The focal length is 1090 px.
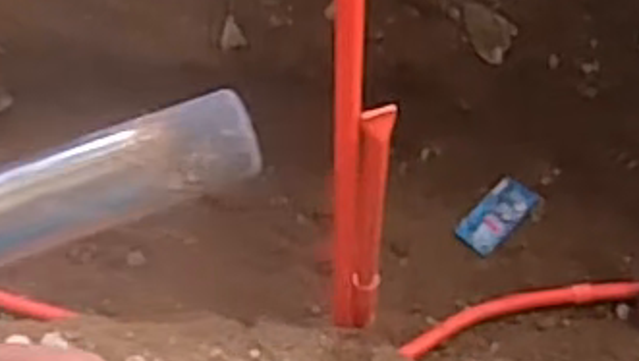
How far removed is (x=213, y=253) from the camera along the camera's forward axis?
144.5 centimetres

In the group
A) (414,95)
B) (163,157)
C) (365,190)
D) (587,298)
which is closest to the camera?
(163,157)

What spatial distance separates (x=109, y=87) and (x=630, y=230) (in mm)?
724

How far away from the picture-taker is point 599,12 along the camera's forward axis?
1.449 meters

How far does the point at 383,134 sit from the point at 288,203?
54.4 cm

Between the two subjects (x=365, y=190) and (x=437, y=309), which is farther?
(x=437, y=309)

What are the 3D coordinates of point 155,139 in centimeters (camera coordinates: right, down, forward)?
(-3.7, -0.9, 25.1)

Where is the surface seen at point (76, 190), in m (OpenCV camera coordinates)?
(-0.055, 0.002, 0.249)

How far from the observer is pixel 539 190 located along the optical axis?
4.782 feet

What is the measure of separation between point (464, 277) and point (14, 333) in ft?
1.951

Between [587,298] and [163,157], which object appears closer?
[163,157]

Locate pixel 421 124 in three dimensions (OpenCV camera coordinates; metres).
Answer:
(0.142, -0.077, 1.501)

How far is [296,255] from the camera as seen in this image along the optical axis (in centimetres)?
142.9

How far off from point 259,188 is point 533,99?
15.21 inches

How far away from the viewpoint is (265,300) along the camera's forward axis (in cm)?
142.7

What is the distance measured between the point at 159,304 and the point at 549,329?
50.1 centimetres

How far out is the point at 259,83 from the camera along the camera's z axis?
4.788 ft

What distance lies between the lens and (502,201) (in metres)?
1.445

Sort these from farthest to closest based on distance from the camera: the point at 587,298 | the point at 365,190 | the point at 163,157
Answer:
the point at 587,298 > the point at 365,190 > the point at 163,157

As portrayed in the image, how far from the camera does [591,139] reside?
1442 millimetres

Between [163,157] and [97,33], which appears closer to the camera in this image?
[163,157]

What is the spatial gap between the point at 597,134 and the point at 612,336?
282mm

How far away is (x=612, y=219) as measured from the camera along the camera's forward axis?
1.429m
